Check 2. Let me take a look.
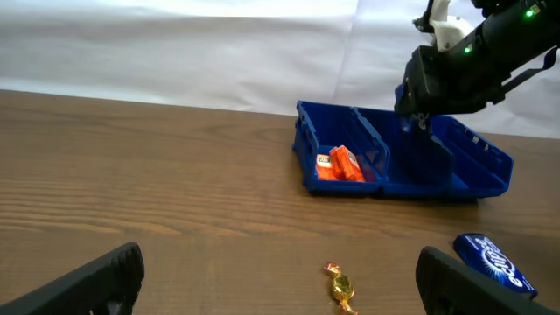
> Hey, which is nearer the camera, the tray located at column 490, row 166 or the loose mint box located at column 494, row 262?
loose mint box
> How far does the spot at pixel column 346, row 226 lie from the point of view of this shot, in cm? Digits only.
35.6
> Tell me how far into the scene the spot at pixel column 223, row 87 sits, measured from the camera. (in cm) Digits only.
57.8
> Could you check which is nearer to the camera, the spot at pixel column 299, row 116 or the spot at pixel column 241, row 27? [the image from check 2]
spot at pixel column 299, row 116
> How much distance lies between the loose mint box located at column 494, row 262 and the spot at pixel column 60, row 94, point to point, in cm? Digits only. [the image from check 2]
75.1
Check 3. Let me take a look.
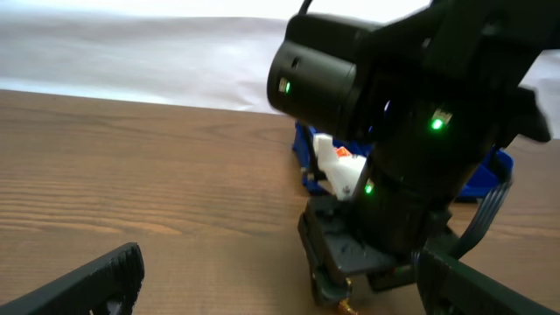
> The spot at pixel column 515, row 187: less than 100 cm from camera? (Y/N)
Y
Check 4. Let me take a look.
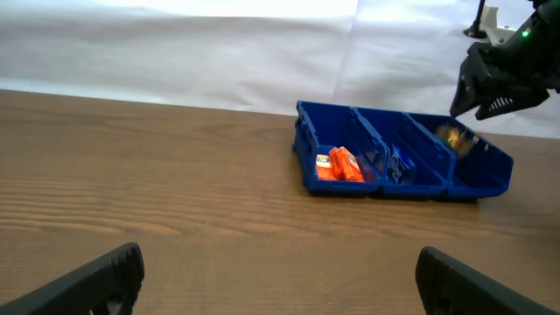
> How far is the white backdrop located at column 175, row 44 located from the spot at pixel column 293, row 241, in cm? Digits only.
42.6
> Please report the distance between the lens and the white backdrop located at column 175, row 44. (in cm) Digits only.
53.1
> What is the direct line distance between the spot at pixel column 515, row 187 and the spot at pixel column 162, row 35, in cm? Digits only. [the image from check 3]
69.1
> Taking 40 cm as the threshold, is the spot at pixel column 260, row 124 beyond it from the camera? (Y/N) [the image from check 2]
Y
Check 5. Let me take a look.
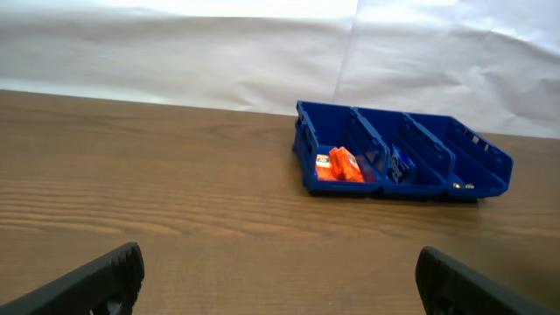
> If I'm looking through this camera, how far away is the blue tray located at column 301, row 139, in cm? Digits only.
44.5
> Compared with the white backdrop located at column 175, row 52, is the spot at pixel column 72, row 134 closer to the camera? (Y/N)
Y
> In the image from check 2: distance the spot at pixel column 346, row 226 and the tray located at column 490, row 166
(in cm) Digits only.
25.6
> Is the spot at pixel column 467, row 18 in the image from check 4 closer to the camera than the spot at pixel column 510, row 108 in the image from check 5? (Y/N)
Y
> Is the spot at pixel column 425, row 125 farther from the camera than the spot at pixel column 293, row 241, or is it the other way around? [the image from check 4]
spot at pixel column 425, row 125
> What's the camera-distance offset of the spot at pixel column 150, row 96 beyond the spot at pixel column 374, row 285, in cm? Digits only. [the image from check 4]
29.5
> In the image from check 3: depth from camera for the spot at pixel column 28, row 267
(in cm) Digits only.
25.4
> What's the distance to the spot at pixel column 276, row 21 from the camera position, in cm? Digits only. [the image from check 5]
51.5
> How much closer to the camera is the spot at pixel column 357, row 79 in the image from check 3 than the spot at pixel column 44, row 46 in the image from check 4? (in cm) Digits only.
37.0
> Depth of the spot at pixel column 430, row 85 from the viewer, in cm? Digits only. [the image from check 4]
61.1
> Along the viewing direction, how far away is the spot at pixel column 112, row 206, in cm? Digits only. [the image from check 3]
33.2
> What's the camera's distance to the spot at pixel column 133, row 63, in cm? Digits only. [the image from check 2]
54.6
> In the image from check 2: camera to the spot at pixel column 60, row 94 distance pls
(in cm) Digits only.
56.2
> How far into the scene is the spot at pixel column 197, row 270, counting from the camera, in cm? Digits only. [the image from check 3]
27.5
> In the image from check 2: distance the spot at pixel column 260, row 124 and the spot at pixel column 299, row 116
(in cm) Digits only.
14.3
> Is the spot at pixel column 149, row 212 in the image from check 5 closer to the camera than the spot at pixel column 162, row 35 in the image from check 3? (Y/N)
Y
